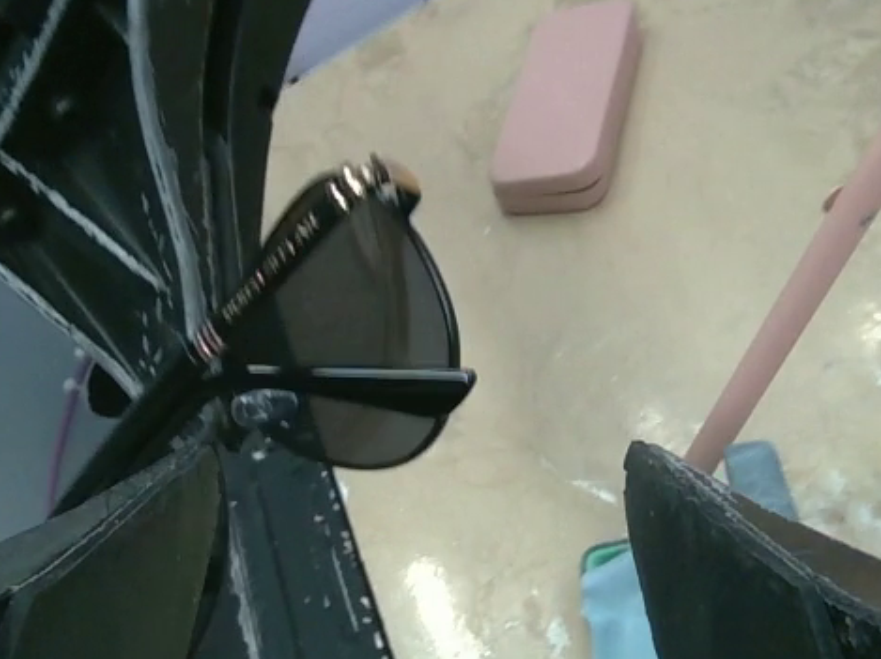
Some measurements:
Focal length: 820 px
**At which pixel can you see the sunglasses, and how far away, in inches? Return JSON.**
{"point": [363, 333], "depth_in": 5.1}

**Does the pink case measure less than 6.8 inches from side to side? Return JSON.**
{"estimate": true}

